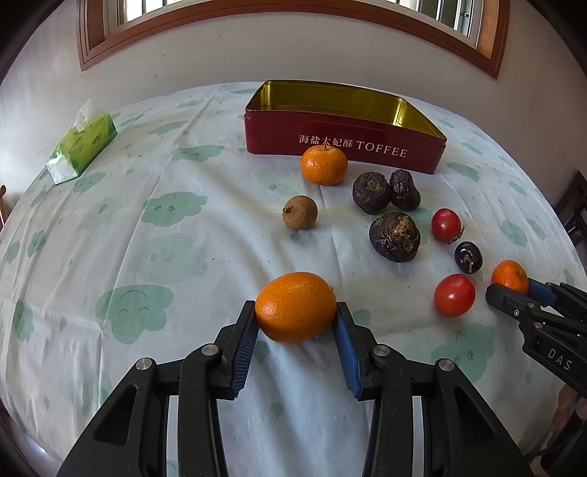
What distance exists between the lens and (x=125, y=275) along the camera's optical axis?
136 mm

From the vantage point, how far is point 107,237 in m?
0.155

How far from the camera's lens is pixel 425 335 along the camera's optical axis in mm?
121

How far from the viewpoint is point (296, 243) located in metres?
0.160

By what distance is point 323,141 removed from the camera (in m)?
0.215

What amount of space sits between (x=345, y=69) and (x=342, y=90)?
36.3 cm

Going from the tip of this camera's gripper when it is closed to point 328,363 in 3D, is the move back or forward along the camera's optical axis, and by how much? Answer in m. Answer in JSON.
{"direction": "back", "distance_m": 0.019}

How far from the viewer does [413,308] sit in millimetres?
133

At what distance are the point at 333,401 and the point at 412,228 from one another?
122 millimetres

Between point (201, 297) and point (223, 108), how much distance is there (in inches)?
13.78

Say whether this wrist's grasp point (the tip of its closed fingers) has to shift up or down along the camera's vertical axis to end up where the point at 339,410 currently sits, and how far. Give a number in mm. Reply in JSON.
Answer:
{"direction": "down", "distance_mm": 51}

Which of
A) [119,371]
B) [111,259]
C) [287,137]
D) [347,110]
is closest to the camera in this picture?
[119,371]

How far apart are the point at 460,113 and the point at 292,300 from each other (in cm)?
96.0

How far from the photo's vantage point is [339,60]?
1.602 ft

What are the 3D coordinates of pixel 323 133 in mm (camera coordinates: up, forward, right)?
(117, 208, 29)

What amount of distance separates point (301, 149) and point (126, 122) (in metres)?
0.435

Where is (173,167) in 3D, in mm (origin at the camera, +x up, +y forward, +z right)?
(90, 214, -135)

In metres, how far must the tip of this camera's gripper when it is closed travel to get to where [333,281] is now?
0.031

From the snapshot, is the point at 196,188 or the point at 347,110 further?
the point at 347,110

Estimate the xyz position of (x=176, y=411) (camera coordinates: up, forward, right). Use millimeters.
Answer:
(-91, 89, -67)

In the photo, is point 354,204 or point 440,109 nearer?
point 354,204

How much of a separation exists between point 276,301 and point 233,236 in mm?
80

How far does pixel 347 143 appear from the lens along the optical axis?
215mm

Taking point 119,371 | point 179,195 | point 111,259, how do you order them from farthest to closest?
point 179,195 → point 111,259 → point 119,371

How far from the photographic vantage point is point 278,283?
0.106 metres

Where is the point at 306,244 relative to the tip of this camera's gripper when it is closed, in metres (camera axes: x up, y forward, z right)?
(0.037, 0.029, 0.008)

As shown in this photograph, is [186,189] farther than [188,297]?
Yes
